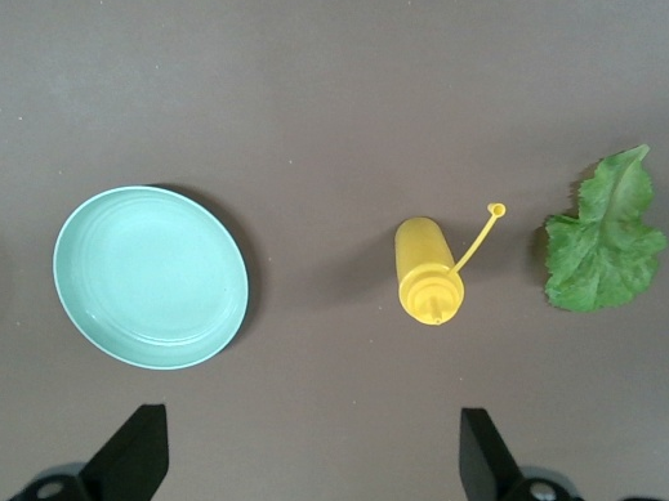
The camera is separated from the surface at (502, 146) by 18 inches.
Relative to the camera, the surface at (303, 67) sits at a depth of 18 inches.
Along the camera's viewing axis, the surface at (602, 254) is 19 inches out.
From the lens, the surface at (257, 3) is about 17 inches away.
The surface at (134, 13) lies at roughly 18 inches from the camera.
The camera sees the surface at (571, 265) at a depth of 19 inches.
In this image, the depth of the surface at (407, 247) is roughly 16 inches.
